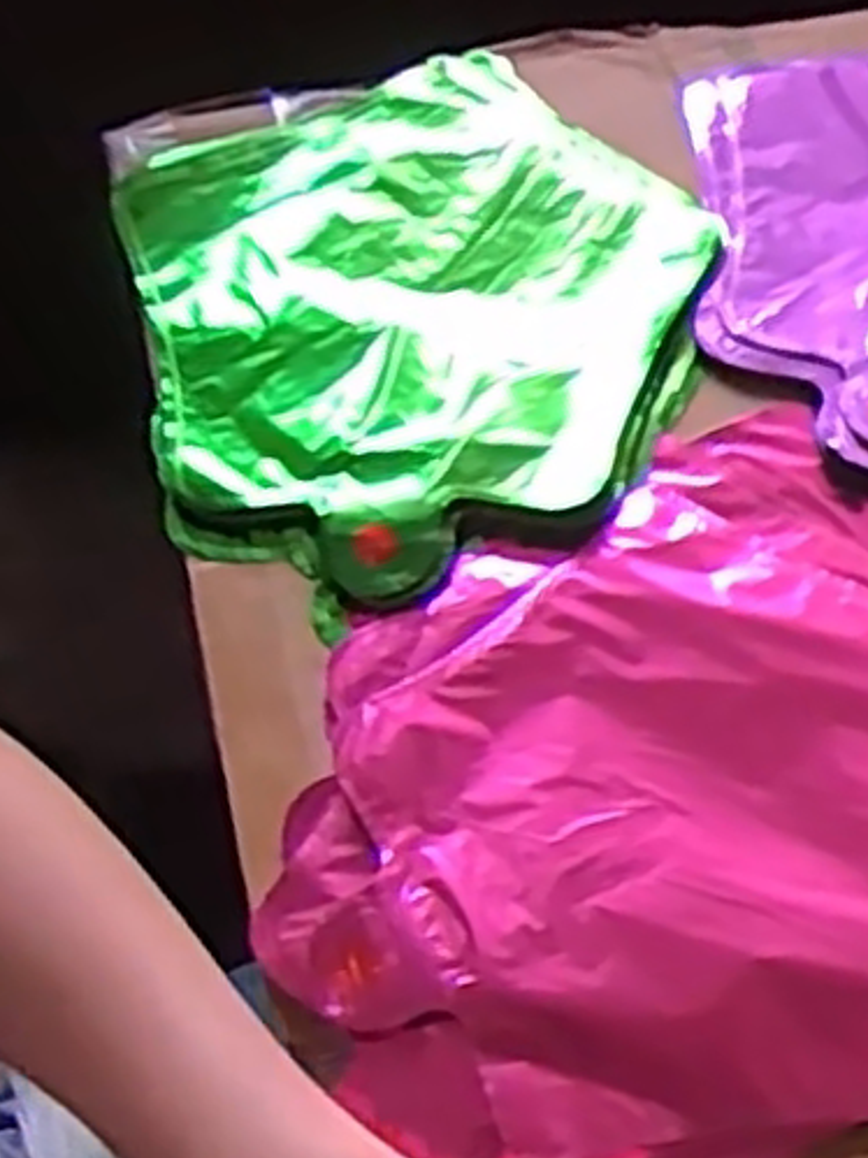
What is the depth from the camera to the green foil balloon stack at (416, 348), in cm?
60.9
